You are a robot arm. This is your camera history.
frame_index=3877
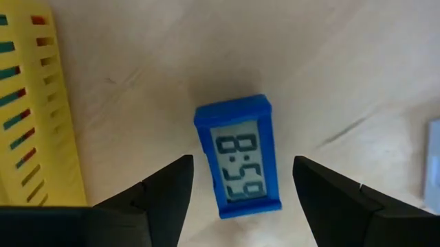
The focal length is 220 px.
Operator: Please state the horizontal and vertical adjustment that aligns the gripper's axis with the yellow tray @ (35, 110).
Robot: Left by 3.2 inches, up by 1.3 inches
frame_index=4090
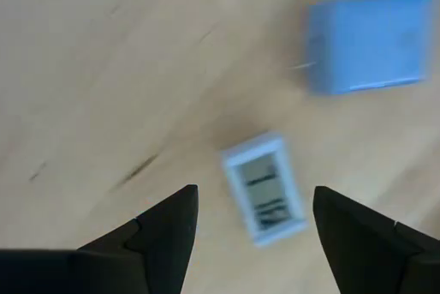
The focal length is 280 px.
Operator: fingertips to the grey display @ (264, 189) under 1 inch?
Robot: No
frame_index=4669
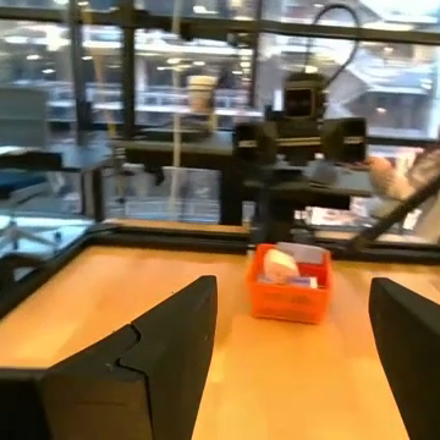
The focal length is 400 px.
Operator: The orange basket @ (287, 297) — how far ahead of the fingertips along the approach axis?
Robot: Roughly 13.9 inches
